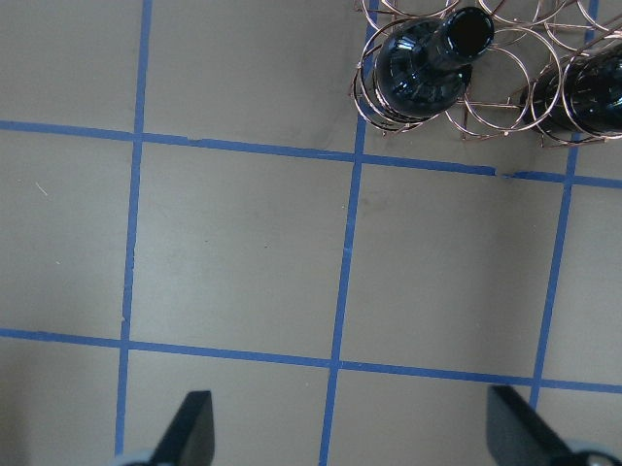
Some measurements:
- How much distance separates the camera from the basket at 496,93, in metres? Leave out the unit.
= 0.492
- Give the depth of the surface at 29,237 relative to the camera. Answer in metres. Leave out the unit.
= 0.507
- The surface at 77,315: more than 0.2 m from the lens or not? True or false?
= True
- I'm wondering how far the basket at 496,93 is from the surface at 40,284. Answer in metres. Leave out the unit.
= 0.556
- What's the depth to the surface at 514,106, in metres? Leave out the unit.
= 0.488
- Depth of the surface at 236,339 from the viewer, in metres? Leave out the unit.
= 0.521
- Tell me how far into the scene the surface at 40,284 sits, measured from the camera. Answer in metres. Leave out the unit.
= 0.513
